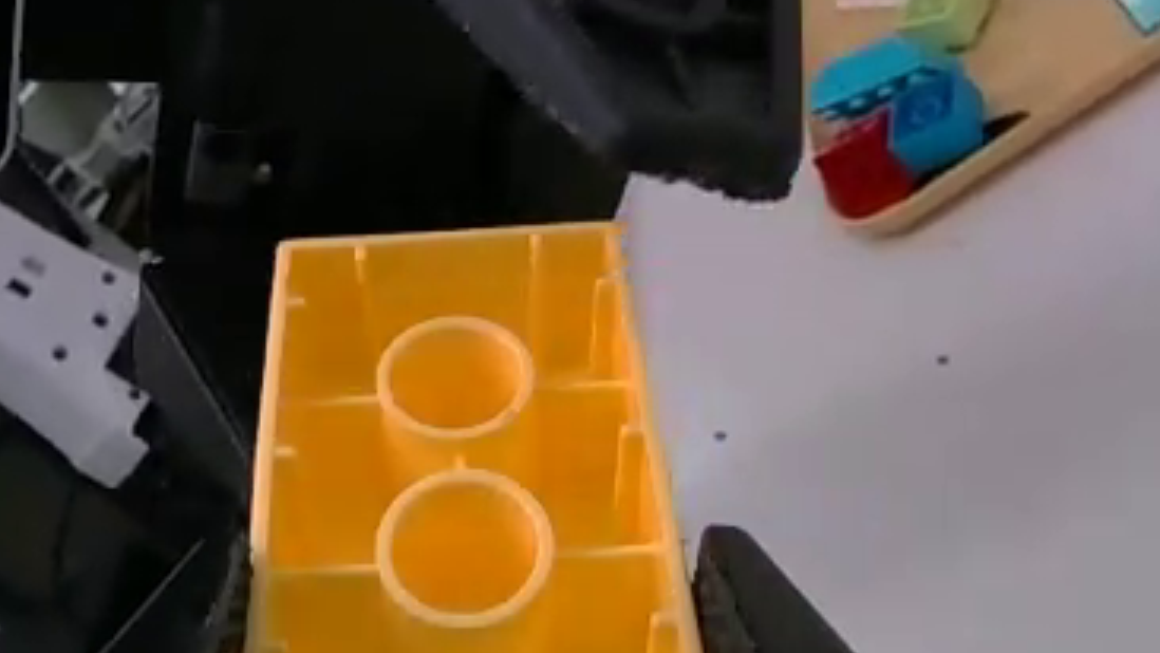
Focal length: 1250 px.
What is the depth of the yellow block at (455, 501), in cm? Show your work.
Real size ~ 3.1 cm
Opposite edges: (251, 514), (669, 488)
Apparent size = sqrt((669 - 251)**2 + (514 - 488)**2) = 419 px
Depth = focal length * real size / apparent size = 1250 * 3.1 / 419 = 9.2 cm
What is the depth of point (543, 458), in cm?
10.3
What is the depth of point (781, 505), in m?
0.469
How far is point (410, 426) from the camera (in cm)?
9.9
